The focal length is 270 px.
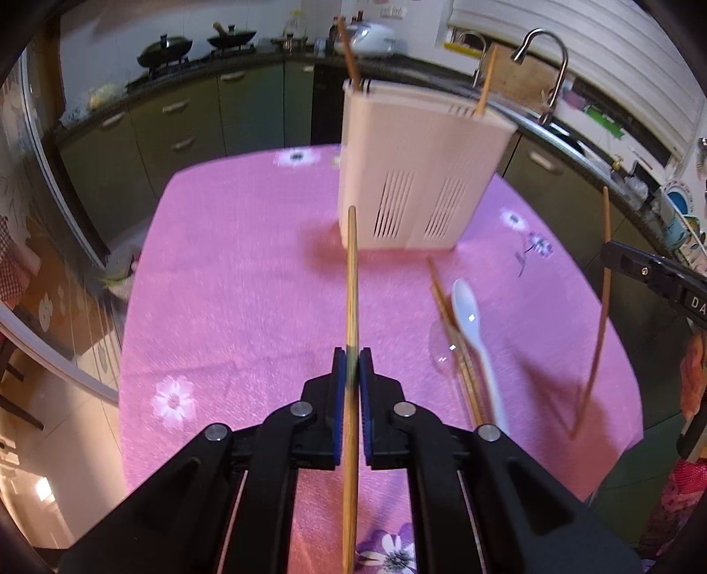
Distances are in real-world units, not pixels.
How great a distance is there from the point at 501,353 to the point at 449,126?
202 mm

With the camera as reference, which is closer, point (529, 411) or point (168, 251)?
point (529, 411)

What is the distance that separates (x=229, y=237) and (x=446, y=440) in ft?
0.92

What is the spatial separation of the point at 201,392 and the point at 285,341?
0.08 metres

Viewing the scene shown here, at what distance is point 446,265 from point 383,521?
9.81 inches

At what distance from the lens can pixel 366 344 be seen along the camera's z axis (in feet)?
0.72

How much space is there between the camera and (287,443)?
2.55 inches

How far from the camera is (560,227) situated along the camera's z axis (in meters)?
0.65

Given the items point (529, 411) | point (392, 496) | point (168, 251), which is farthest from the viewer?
point (168, 251)

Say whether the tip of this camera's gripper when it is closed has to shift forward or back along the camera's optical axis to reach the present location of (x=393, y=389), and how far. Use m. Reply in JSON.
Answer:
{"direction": "back", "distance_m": 0.036}

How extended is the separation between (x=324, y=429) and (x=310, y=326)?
151mm

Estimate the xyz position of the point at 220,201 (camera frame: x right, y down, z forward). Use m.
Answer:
(-0.169, -0.115, 0.311)

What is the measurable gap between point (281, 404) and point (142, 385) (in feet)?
0.41

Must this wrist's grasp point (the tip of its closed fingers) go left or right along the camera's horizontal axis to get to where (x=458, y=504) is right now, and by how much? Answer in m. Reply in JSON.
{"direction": "right", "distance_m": 0.024}

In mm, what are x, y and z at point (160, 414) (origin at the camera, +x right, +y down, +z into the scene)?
(-150, 98, 159)

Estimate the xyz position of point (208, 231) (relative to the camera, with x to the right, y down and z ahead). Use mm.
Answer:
(-163, -68, 277)

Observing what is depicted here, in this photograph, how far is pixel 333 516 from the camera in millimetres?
137

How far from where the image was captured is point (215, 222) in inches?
11.25

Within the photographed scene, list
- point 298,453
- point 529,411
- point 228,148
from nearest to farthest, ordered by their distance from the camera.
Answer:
point 298,453
point 529,411
point 228,148

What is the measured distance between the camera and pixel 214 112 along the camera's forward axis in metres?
1.06

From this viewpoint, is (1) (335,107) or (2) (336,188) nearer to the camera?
(2) (336,188)

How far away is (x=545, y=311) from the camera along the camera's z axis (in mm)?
259

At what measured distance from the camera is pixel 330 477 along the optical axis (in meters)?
0.15

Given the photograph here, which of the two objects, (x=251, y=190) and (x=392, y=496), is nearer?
(x=392, y=496)

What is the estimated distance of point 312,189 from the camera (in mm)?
339

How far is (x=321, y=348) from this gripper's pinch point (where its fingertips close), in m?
0.09

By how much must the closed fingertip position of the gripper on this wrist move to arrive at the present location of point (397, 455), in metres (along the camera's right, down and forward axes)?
(0.014, 0.013, -0.064)
